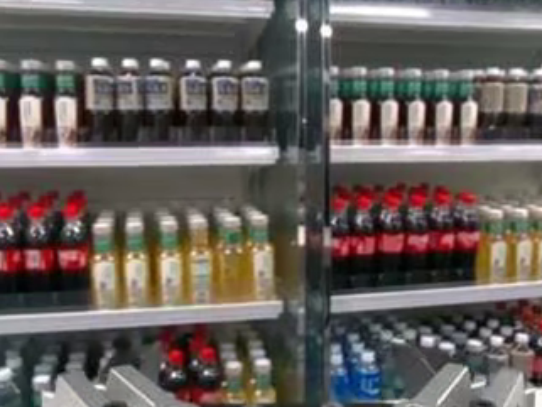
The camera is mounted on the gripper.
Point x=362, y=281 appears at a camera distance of 1.39 m.
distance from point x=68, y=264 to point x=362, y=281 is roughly 0.70 m
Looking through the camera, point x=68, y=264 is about 1.21 m away.
